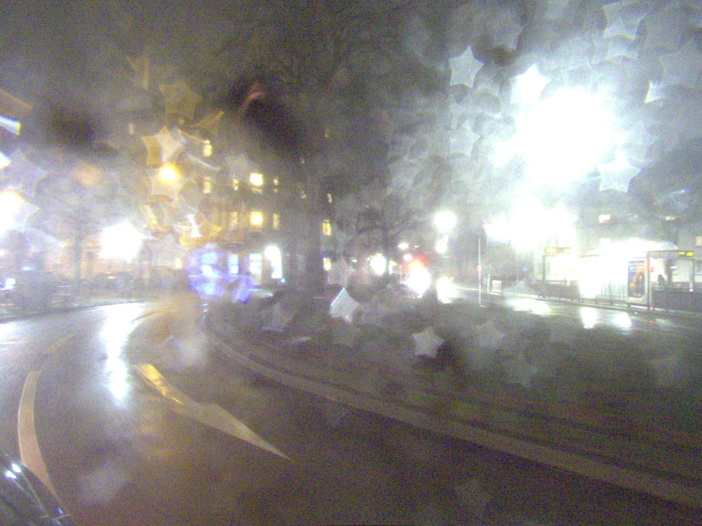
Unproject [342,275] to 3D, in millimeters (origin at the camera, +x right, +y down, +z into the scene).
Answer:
(-514, 780, 27521)

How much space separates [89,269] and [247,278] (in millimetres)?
20800

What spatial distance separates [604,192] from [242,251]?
4517 centimetres

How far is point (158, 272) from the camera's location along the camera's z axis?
152 feet

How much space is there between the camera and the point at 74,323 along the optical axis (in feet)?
44.1

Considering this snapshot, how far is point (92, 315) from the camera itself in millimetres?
16171

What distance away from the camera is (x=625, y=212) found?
5184cm

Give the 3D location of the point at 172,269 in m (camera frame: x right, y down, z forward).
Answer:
(-18.17, 0.69, 45.66)

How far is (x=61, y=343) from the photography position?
9.52 meters

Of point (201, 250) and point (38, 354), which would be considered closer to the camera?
point (38, 354)

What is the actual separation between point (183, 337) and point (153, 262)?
130 feet

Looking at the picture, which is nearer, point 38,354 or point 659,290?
point 38,354

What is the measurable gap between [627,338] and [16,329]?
560 inches

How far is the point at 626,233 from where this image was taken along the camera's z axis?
2039 inches

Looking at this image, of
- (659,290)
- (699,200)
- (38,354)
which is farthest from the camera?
(699,200)

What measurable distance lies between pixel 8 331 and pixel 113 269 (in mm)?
40339

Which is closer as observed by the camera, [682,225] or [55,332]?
[55,332]

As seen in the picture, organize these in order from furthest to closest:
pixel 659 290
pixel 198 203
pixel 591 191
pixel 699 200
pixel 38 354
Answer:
pixel 591 191 > pixel 699 200 > pixel 198 203 > pixel 659 290 > pixel 38 354

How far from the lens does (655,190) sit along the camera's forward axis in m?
50.5

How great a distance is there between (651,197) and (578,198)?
794 centimetres

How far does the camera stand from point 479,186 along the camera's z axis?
25.2 ft

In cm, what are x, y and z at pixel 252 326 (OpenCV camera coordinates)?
(-206, 130, 936)

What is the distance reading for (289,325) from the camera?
913 cm
